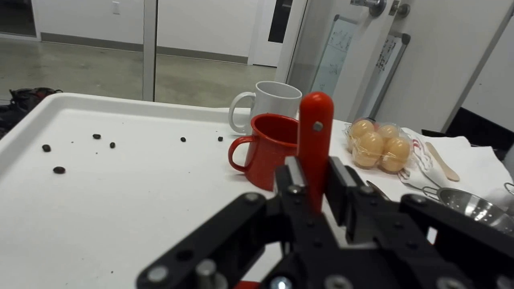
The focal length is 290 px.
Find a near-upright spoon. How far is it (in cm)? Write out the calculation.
Pixel: (313, 145)
Edges: (297, 150), (328, 152)
Span in the image = √((328 − 297)² + (152 − 150)²) = 31 px
True span ≈ 1.7 cm
Distance from the camera = focal length × true span ÷ span in the image = 290 × 1.7 ÷ 31 = 15.9 cm
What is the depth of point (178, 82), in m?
2.486
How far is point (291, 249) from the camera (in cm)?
10.2
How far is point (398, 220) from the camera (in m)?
0.101
